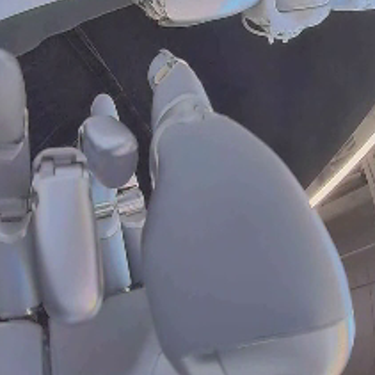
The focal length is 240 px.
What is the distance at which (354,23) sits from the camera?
72.7cm

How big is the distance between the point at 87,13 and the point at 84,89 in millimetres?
522

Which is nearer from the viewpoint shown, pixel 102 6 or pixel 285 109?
pixel 102 6

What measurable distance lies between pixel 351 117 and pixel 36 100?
1.291 m

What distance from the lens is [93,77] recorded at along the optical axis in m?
0.847

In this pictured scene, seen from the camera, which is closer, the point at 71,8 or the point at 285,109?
the point at 71,8

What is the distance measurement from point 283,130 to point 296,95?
0.140m

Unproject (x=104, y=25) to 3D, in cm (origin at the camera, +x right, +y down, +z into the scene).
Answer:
(-32.7, -50.1, 80.6)

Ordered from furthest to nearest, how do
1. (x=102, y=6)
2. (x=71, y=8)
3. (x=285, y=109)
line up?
(x=285, y=109), (x=102, y=6), (x=71, y=8)

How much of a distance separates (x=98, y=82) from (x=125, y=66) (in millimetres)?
122

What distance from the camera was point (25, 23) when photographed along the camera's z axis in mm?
219

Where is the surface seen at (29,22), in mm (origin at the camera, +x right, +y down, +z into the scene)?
(-195, -157, 223)

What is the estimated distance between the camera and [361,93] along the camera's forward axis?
2.870ft

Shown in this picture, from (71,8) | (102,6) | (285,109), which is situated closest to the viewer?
(71,8)

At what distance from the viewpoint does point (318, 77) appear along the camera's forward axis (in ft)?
2.834

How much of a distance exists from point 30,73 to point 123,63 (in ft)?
1.218

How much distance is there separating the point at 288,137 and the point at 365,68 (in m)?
0.429

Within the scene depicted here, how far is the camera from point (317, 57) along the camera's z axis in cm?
82.2

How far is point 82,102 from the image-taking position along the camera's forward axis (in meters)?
0.803

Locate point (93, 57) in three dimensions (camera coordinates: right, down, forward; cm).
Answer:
(-38.0, -41.2, 85.2)

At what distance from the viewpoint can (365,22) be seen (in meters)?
0.712

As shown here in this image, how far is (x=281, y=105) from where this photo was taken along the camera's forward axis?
3.100 ft

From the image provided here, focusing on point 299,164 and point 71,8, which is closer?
point 71,8
